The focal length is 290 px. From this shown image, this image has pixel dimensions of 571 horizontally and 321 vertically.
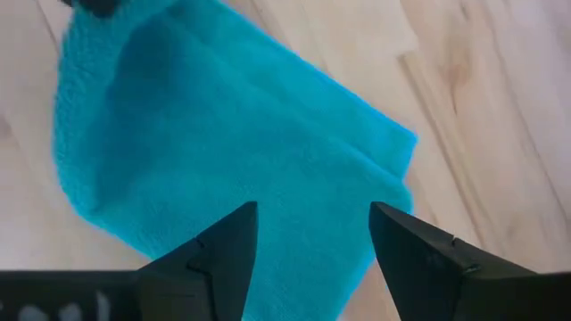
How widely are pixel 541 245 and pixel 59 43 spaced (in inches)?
13.73

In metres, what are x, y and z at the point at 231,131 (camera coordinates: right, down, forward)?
(-0.034, -0.019, 0.175)

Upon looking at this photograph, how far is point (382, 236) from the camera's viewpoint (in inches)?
3.65

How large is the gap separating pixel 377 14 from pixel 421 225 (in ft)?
0.560

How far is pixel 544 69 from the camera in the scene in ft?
0.708

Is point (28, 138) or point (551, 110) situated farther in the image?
point (551, 110)

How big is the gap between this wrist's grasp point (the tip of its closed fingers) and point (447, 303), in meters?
0.054

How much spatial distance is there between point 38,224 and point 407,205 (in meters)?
0.224

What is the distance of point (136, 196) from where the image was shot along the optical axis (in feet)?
0.535

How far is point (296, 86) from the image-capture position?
181 millimetres

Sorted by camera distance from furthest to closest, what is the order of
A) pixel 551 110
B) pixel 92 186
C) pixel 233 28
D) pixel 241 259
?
pixel 551 110 > pixel 233 28 > pixel 92 186 > pixel 241 259

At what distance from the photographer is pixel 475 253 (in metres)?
0.065

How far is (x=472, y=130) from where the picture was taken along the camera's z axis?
205 millimetres

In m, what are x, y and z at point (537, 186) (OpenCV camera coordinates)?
(0.183, 0.018, 0.209)

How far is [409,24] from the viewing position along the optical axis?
0.665 ft

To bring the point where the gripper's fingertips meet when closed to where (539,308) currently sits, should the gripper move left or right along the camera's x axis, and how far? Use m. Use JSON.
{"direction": "right", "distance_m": 0.027}

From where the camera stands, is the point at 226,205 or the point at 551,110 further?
the point at 551,110

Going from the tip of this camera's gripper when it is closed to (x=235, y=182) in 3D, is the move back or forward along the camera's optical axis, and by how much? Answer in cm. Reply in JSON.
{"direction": "forward", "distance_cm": 6.3}

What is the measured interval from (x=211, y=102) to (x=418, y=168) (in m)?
0.144

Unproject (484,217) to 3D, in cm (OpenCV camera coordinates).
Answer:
(13.8, 3.9, 20.2)

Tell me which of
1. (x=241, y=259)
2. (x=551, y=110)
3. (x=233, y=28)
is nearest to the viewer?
(x=241, y=259)

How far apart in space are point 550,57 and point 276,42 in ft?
0.688

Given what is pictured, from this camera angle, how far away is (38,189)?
0.164 meters

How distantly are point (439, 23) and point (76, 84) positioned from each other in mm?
239

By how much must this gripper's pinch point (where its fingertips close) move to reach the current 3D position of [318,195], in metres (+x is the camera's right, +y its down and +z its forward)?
(0.009, 0.002, 0.070)

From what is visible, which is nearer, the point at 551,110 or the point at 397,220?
the point at 397,220

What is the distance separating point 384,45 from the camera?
19.9cm
